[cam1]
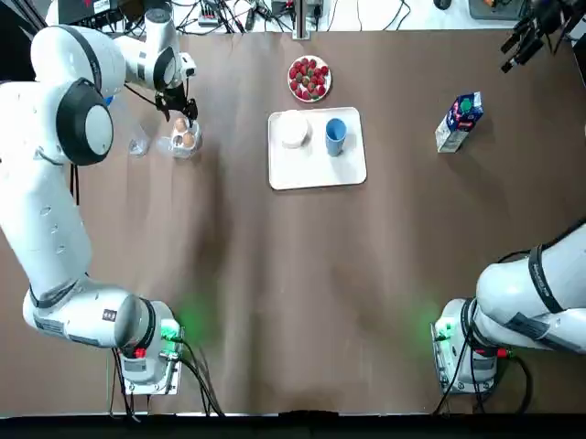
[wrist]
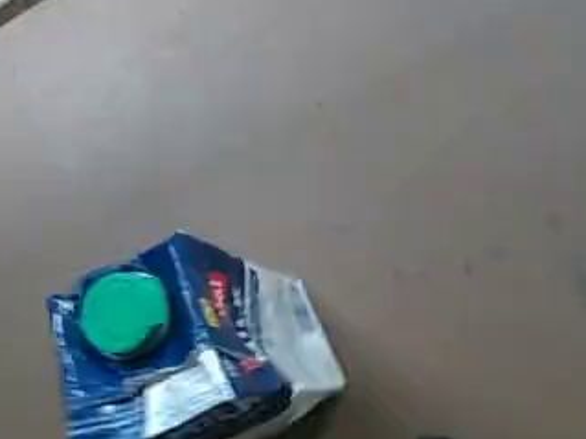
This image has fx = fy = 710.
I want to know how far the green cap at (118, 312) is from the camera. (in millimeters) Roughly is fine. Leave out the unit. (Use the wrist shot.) 267
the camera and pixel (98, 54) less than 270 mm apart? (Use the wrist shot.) no
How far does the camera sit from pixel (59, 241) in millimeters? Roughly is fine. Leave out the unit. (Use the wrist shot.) 492
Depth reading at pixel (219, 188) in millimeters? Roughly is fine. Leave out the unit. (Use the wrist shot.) 475
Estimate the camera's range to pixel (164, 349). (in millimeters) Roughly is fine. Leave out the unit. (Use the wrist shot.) 265
